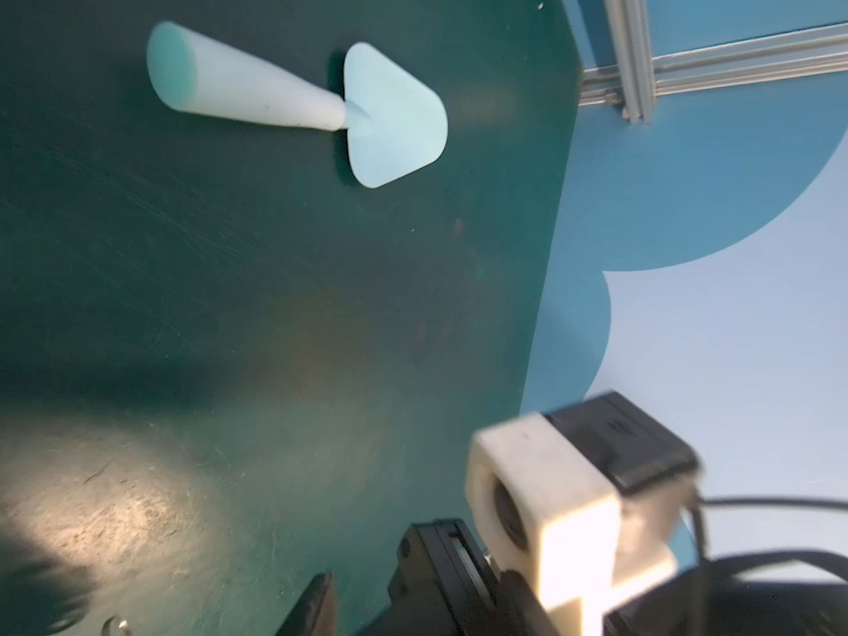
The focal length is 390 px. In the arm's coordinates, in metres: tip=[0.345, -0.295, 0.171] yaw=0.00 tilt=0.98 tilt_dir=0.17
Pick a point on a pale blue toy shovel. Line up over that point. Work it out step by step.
Pale blue toy shovel: pixel (211, 80)
Going straight down, the gripper lands at: (125, 420)
Error right in the image ~ 0.039 m
Error up in the image ~ 0.126 m
Image right, in the arm's axes = (cos(yaw), sin(yaw)) = (cos(0.00), sin(0.00)) = (1.000, 0.000)
Image up, in the arm's axes = (-sin(yaw), cos(yaw)) = (0.000, 1.000)
Move = error right * image right + error up * image up = 0.039 * (1.000, 0.000) + 0.126 * (0.000, 1.000) = (0.039, 0.126) m
Target = tip + move = (0.345, -0.295) + (0.039, 0.126) = (0.384, -0.169) m
Length of the move = sqrt(0.039**2 + 0.126**2) = 0.132 m
Lined up to begin with (within 0.02 m)? 0.132 >= 0.02, so no
